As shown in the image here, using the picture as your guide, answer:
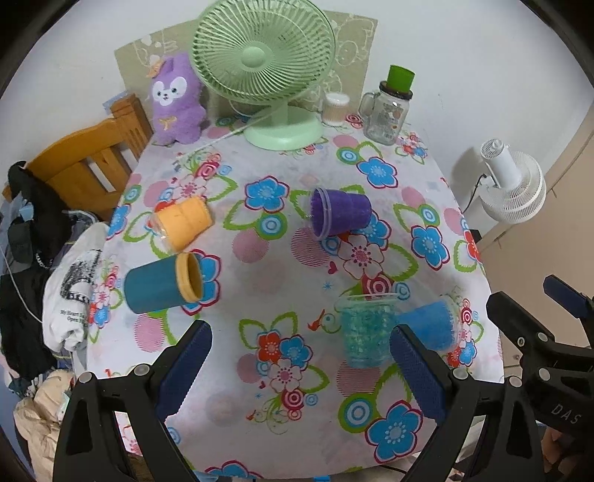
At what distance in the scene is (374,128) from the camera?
0.425 m

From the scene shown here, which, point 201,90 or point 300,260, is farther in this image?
point 201,90

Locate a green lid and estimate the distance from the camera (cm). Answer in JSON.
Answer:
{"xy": [400, 79], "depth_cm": 30.8}

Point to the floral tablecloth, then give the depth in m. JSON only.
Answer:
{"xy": [281, 281], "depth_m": 0.307}

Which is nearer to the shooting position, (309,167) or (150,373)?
(150,373)

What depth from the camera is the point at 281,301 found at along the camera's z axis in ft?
0.969

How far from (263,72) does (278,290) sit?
313 millimetres

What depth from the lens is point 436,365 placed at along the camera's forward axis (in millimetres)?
72

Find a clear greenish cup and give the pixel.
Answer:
[365, 330]

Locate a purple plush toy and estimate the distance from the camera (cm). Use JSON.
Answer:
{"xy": [175, 99], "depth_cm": 33.9}

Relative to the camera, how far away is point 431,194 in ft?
1.296

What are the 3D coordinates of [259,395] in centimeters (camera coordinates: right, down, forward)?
(-4.9, 17.0, 24.2)

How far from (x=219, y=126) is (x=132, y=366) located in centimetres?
53.4

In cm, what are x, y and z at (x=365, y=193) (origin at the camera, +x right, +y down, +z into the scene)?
(11.8, -11.5, 38.2)

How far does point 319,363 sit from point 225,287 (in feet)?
0.527

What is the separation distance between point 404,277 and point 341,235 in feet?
0.382

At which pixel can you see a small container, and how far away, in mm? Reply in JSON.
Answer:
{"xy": [336, 108], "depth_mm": 428}

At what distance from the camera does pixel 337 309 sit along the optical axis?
0.962 feet

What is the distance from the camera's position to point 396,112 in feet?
1.214

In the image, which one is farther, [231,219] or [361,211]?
[231,219]

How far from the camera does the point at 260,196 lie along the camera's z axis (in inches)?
14.41

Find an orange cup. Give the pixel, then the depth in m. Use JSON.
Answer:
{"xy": [185, 225], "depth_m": 0.285}

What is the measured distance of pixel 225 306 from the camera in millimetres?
289
